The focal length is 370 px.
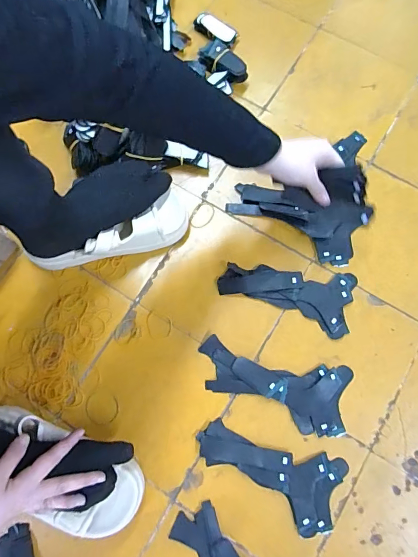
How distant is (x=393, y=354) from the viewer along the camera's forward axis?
54.8 cm

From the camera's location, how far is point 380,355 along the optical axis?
54.7cm

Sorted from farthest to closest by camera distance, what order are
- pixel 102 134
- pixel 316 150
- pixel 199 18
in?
pixel 199 18, pixel 102 134, pixel 316 150

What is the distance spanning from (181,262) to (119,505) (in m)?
0.341

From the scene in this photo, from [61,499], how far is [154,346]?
0.220 metres

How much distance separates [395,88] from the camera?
2.114ft

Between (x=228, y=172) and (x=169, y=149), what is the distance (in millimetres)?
101

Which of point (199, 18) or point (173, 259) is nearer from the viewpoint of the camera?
point (173, 259)

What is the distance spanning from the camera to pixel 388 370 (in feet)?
1.778

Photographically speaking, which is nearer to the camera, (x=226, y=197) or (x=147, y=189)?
(x=147, y=189)

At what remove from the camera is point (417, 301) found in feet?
1.856

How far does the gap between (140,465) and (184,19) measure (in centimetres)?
74.5

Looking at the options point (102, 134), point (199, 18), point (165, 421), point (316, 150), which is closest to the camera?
point (316, 150)

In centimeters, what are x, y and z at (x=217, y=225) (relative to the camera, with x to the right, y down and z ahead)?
(1.4, -8.6, 60.5)

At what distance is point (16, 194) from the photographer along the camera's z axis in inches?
15.52

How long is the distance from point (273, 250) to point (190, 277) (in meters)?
0.137

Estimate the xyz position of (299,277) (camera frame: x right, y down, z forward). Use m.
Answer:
(0.138, -0.002, 0.570)

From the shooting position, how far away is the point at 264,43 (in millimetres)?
669

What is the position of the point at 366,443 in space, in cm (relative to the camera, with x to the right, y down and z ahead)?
(21.9, 23.1, 52.3)

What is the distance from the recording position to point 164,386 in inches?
21.43

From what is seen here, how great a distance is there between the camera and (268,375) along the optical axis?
0.536 meters

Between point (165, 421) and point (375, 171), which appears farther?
point (375, 171)

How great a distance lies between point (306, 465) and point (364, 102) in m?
0.586
